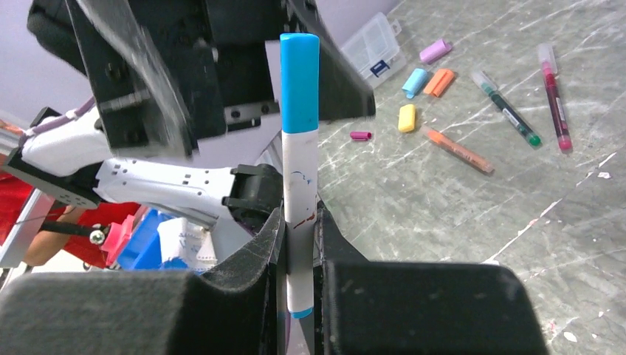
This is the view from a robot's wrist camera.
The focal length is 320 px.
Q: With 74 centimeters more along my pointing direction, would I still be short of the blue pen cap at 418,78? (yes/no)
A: no
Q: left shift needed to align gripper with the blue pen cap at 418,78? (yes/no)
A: no
